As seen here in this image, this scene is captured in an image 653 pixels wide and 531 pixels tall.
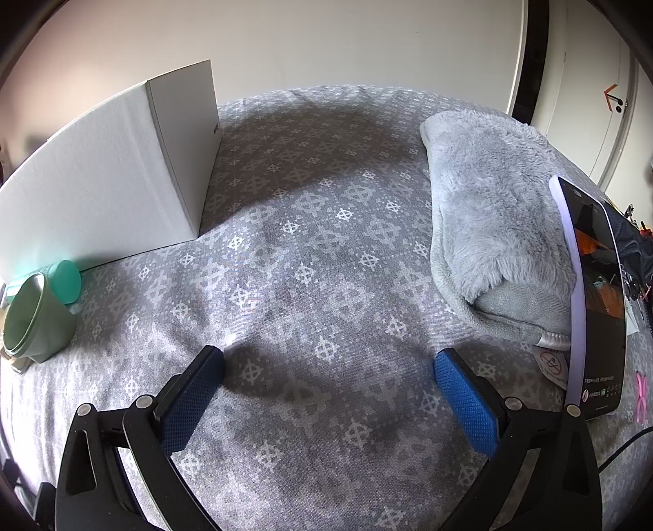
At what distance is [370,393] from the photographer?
0.317ft

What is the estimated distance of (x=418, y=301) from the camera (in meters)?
0.120

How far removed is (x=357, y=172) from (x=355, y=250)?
82 mm

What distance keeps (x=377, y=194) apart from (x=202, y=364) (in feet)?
0.494

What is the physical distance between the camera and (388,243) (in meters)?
0.142

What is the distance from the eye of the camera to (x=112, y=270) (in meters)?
0.137

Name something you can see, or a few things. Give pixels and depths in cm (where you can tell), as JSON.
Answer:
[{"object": "phone", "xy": [595, 302]}, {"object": "teal bottle", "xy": [67, 282]}, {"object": "fluffy grey towel", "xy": [494, 229], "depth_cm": 10.1}, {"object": "green cup", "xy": [37, 319]}, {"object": "box", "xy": [122, 171]}]

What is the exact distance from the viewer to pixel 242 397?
0.314ft

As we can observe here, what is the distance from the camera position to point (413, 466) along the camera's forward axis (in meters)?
0.076

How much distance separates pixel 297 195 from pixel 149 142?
0.106 meters

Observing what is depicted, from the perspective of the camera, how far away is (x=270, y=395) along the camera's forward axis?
0.097 meters

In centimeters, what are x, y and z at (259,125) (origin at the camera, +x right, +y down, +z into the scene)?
(-8.2, -18.3, 25.6)

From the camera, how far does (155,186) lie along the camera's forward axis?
0.364 feet

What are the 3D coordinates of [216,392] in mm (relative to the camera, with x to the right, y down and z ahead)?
(-50, 52, 96)

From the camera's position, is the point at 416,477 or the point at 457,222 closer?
the point at 416,477

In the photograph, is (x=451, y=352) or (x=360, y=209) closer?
(x=451, y=352)

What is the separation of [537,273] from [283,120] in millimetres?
301

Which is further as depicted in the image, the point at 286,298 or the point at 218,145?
the point at 218,145
